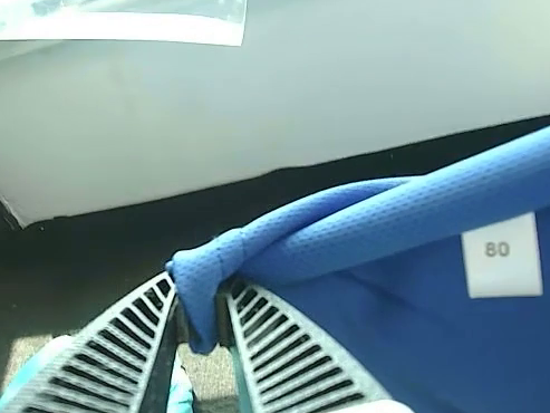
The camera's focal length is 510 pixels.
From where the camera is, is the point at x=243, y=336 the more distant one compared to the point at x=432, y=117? No
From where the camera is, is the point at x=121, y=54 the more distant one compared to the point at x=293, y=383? Yes
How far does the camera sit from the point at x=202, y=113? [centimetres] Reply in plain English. The camera is 57.5 centimetres from the point at x=202, y=113.
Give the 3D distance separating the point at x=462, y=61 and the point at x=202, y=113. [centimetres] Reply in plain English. approx 27.6 centimetres
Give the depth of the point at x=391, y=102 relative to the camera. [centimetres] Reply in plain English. 55.1 centimetres from the camera.
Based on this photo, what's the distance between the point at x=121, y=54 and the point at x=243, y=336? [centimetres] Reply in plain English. 49.2 centimetres
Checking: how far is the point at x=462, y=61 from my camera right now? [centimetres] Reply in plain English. About 51.6 centimetres.
